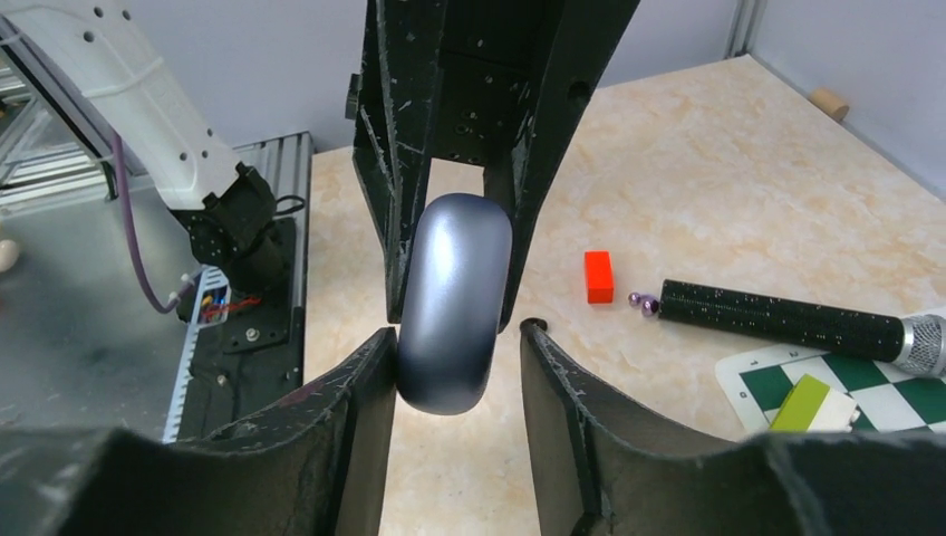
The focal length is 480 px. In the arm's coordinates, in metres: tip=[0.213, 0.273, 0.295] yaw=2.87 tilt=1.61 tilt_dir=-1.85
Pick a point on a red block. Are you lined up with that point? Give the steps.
Red block: pixel (599, 278)
Where the gripper would land if lowered vertically: (460, 337)
Error right in the image ≈ 0.109 m
Error up in the image ≈ 0.232 m
Image right, in the arm's axes = (cos(yaw), sin(yaw)) = (cos(2.87), sin(2.87)) = (-0.963, 0.268)
Image up, in the arm's axes = (-sin(yaw), cos(yaw)) = (-0.268, -0.963)
Move = error right * image right + error up * image up = 0.109 * (-0.963, 0.268) + 0.232 * (-0.268, -0.963) = (-0.167, -0.194) m
Goal = tip + move = (0.213, 0.273) + (-0.167, -0.194) = (0.046, 0.079) m
Distance to move = sqrt((-0.167)^2 + (-0.194)^2) = 0.256 m
Lined up (within 0.02 m)? 0.256 >= 0.02, so no
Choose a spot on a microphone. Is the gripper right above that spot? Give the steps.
Microphone: pixel (901, 341)
Where the gripper would land if lowered vertically: (460, 337)
Error right in the image ≈ 0.328 m
Error up in the image ≈ 0.128 m
Image right, in the arm's axes = (cos(yaw), sin(yaw)) = (cos(2.87), sin(2.87)) = (-0.963, 0.268)
Image up, in the arm's axes = (-sin(yaw), cos(yaw)) = (-0.268, -0.963)
Move = error right * image right + error up * image up = 0.328 * (-0.963, 0.268) + 0.128 * (-0.268, -0.963) = (-0.350, -0.035) m
Goal = tip + move = (0.213, 0.273) + (-0.350, -0.035) = (-0.137, 0.238) m
Distance to move = sqrt((-0.350)^2 + (-0.035)^2) = 0.352 m
Lined up (within 0.02 m)? 0.352 >= 0.02, so no
